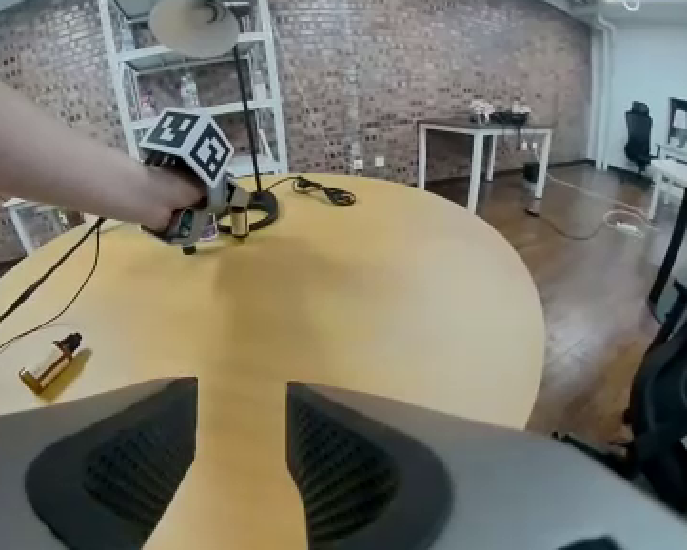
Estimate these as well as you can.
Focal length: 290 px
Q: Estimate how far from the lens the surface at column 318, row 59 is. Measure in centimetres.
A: Depth: 209.3 cm.
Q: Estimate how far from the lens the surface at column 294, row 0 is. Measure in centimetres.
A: Depth: 175.9 cm.
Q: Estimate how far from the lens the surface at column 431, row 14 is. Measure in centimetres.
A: Depth: 228.6 cm.
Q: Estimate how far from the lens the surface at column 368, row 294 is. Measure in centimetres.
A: Depth: 36.5 cm.
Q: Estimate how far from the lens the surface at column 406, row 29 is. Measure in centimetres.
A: Depth: 226.7 cm.
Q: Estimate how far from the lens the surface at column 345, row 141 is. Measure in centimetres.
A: Depth: 255.8 cm.
